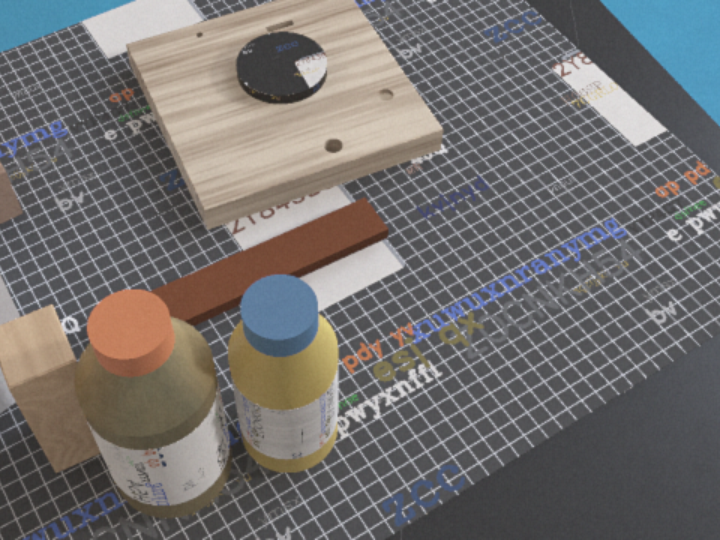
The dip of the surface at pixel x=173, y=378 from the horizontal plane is 59 deg.
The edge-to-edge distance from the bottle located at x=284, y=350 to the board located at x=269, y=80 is 10.4 centimetres.
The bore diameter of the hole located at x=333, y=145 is 1.1 centimetres.
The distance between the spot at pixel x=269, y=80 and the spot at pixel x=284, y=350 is 23.4 centimetres.
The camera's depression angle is 55 deg.
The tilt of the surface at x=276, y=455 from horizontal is 90 deg.
